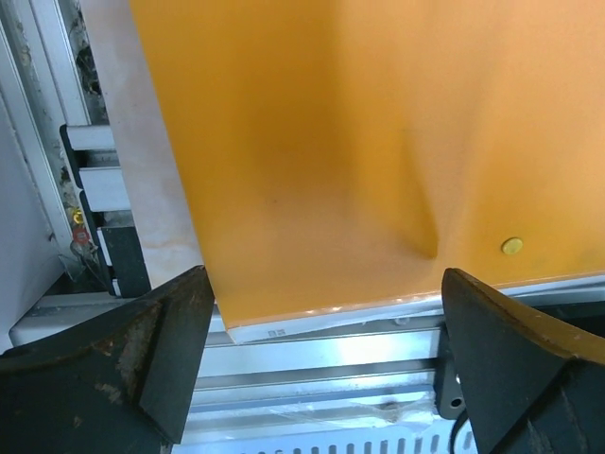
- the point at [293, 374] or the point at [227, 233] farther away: the point at [293, 374]
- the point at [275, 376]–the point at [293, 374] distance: 0.4 inches
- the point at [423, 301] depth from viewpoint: 6.0 inches
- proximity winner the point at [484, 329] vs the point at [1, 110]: the point at [484, 329]
